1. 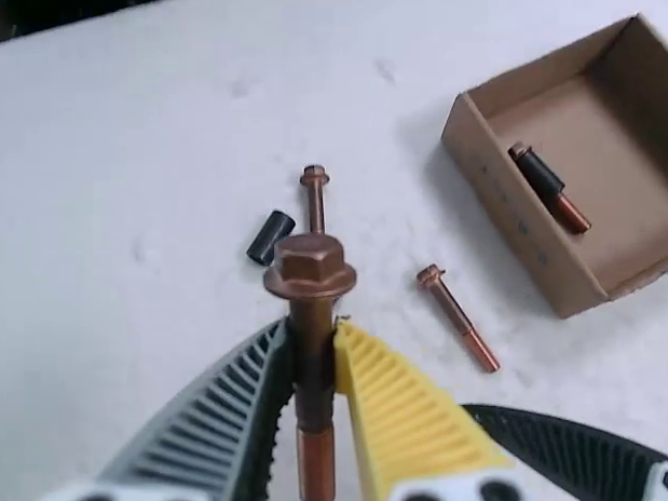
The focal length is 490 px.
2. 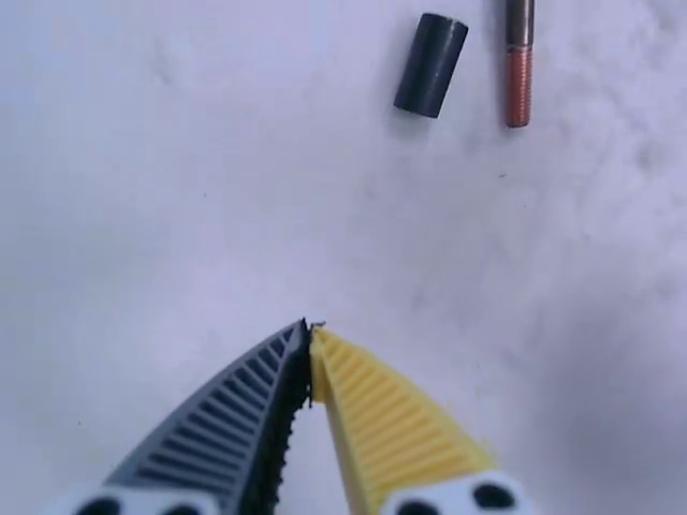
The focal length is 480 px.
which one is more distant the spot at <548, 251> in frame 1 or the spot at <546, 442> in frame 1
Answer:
The spot at <548, 251> in frame 1.
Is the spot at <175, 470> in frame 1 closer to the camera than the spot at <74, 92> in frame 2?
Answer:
Yep.
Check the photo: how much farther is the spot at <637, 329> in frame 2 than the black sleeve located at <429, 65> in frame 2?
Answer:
3.5 centimetres.
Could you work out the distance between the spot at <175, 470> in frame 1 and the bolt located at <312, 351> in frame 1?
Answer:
4.4 centimetres.
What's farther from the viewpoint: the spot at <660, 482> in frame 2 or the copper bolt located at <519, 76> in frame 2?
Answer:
The spot at <660, 482> in frame 2.
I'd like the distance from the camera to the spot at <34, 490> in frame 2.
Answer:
27.2 centimetres.
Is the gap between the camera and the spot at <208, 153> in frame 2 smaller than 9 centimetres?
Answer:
Nope.
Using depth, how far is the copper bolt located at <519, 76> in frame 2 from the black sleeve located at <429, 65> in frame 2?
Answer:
3.5 centimetres.
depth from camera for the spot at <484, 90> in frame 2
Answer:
19.2 centimetres.
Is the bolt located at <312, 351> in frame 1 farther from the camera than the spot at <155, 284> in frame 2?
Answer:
Nope.
